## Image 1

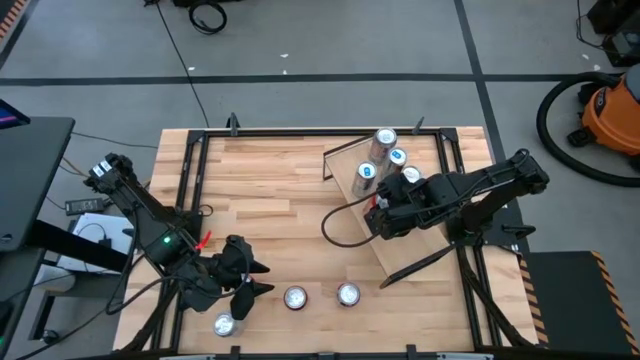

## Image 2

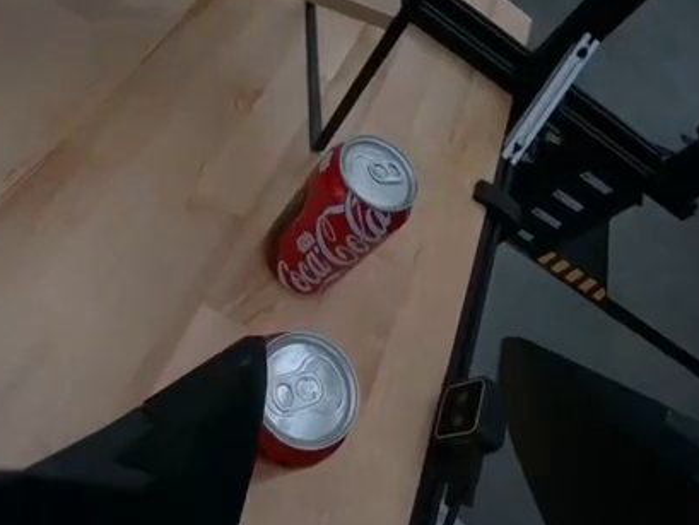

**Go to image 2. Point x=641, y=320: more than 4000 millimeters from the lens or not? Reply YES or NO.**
NO.

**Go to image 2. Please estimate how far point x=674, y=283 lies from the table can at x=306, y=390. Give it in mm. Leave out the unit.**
2426

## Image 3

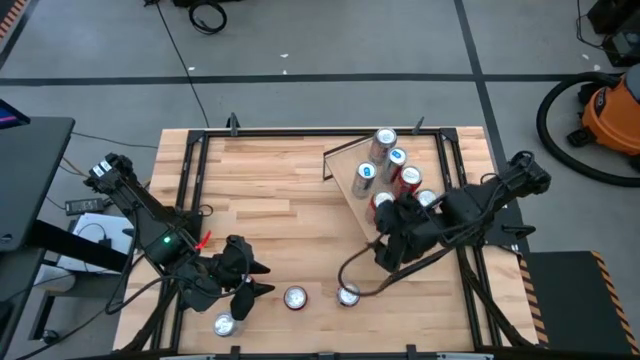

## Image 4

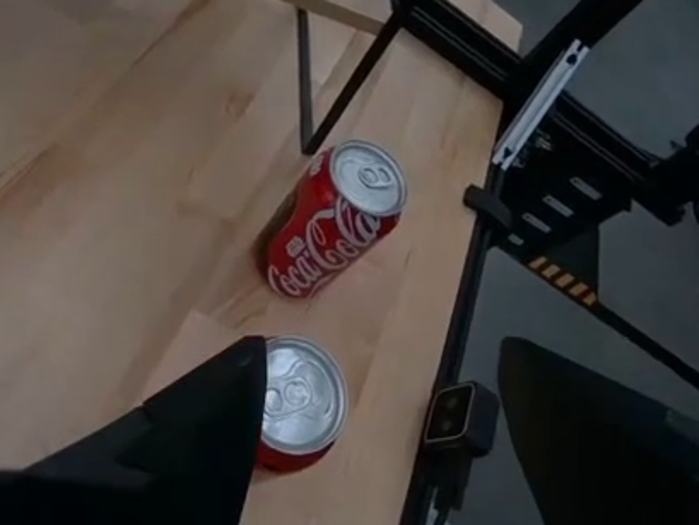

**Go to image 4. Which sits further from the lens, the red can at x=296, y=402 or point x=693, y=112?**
point x=693, y=112

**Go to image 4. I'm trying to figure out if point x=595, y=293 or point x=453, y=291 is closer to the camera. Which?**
point x=453, y=291

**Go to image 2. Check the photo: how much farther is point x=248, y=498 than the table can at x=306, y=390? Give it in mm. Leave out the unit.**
85

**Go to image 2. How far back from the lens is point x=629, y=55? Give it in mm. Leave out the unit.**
2929

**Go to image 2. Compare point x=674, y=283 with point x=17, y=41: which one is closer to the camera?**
point x=17, y=41

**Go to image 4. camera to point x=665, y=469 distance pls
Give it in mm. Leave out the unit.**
61

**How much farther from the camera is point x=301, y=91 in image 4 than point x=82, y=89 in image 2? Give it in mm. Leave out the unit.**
114

